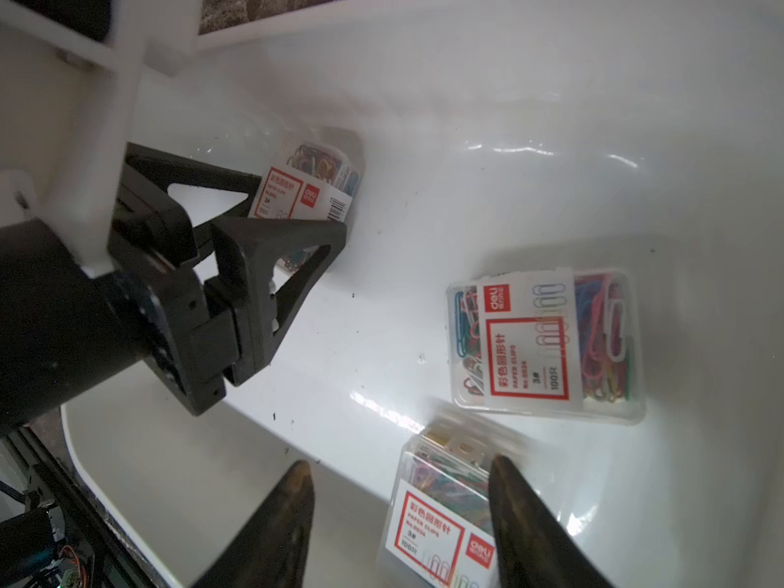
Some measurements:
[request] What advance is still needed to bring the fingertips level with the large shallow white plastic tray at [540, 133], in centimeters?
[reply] 9.1
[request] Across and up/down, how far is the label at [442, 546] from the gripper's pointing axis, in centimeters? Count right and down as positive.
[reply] [1.7, 6.7]
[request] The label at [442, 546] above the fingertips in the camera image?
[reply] no
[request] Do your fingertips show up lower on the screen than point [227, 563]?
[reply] no
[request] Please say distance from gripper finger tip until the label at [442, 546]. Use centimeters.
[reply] 7.1
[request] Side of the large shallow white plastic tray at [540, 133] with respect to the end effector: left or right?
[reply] right
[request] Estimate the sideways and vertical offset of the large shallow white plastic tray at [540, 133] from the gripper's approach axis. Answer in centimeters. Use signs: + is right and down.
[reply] [5.8, -8.2]
